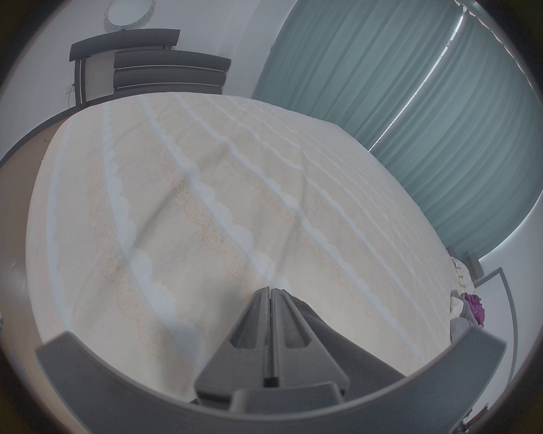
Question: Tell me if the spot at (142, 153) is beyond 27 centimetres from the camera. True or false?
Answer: false

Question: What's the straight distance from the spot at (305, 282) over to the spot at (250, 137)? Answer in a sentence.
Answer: The segment joining the spot at (305, 282) and the spot at (250, 137) has a length of 24.0 centimetres.

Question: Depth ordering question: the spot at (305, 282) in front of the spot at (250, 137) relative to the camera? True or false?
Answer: true

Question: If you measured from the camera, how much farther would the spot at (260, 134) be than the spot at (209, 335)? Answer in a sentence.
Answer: Depth-wise, the spot at (260, 134) exceeds the spot at (209, 335) by 18.9 centimetres.

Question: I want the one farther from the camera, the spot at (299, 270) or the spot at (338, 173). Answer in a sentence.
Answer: Given the spot at (299, 270) and the spot at (338, 173), the farther one from the lens is the spot at (338, 173).

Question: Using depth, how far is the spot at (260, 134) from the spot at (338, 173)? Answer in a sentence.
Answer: The spot at (260, 134) and the spot at (338, 173) sit about 19.1 centimetres from each other.

